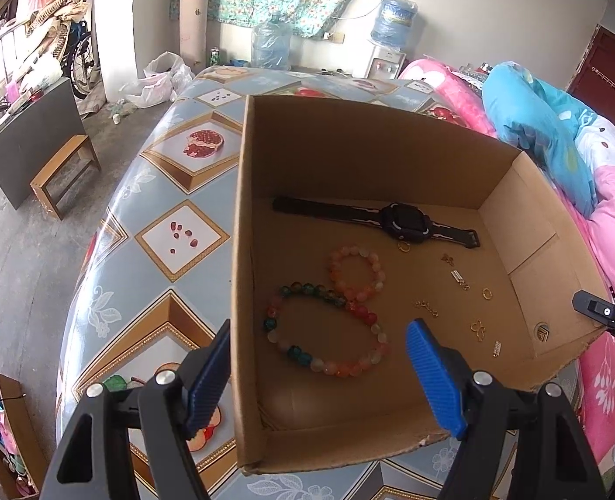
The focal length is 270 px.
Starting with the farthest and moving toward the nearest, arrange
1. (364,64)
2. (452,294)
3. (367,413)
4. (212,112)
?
(364,64) → (212,112) → (452,294) → (367,413)

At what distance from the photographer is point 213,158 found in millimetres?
287

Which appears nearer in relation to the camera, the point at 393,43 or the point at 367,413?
the point at 367,413

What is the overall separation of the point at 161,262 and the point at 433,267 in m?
0.251

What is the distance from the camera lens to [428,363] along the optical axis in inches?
3.24

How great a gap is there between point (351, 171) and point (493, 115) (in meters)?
0.431

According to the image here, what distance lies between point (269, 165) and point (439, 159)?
16.8 cm

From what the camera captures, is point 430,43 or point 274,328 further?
point 430,43

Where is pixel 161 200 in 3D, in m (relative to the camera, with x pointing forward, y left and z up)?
(0.242, 0.149, 0.050)

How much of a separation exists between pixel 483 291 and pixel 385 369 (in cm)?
14.4

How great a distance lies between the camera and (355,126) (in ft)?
0.681

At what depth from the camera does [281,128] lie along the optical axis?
204 millimetres

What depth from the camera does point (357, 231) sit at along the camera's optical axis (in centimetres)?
25.3

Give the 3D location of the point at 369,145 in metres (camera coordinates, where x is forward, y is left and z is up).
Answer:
(0.224, -0.055, 0.094)

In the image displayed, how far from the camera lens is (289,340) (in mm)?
189

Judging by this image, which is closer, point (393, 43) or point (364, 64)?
point (393, 43)

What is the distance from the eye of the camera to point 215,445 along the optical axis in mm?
140

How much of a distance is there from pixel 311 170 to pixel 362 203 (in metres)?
0.068

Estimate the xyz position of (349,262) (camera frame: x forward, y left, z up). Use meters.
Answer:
(0.233, -0.037, -0.011)

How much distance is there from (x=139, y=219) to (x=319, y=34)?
1.920 m

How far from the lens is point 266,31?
4.235ft

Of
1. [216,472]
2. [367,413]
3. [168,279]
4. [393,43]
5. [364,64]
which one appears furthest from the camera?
[364,64]

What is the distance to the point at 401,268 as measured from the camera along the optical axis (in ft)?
0.781
